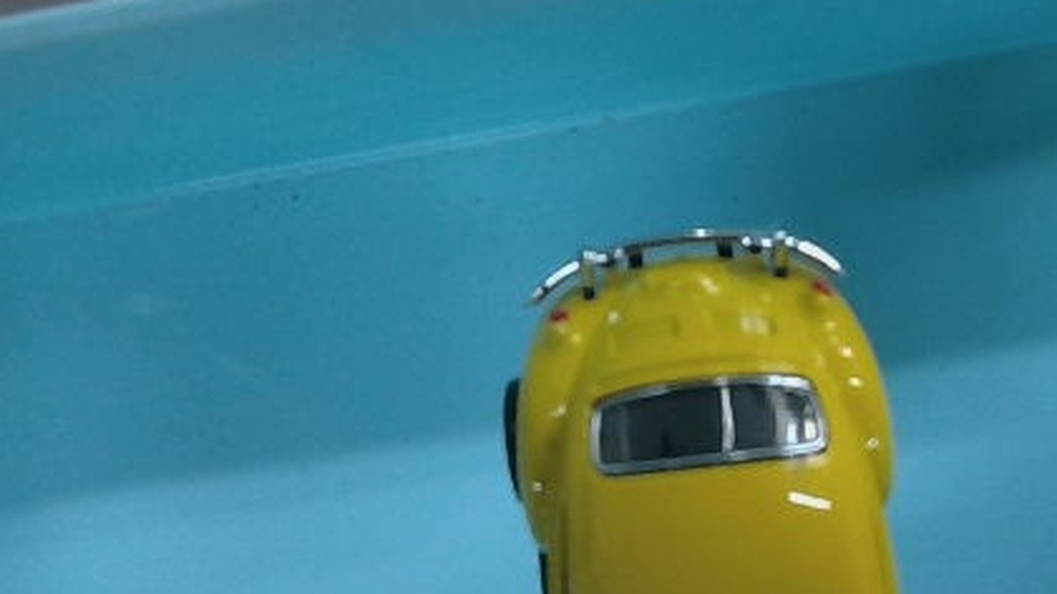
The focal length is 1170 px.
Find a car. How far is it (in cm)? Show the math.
Location: (700, 441)
Edges: (542, 578), (891, 557)
Apparent size = √((891 − 542)² + (578 − 557)²) = 350 px
True size ≈ 4.2 cm
Depth = focal length × true size / apparent size = 1170 × 4.2 / 350 = 14.0 cm
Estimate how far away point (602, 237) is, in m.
0.239
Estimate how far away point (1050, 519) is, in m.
0.239
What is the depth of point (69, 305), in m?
0.245
